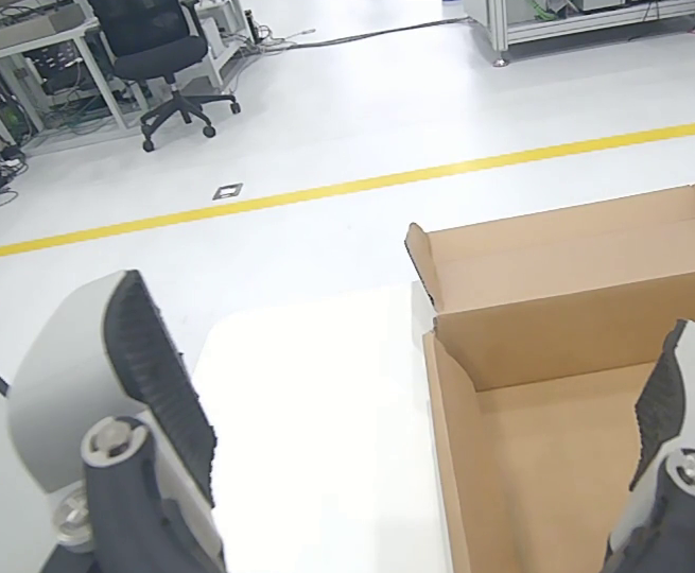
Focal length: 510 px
Question: Can you see whether the spot at (118, 265) or the spot at (372, 108) is farther from the camera?
Answer: spot at (372, 108)

Question: Estimate the real-world distance between the spot at (155, 288) and the spot at (264, 141). (Unit: meters)
Answer: 1.18

Question: Please tell me the depth of the spot at (264, 141) as seen from the camera. (Unit: meters)
Answer: 2.81

Question: Compute the depth of the spot at (576, 524) in camera coordinates. (Unit: meters)
Answer: 0.27

Question: Nearer to camera: the spot at (231, 40), or the spot at (486, 541)?
Answer: spot at (486, 541)

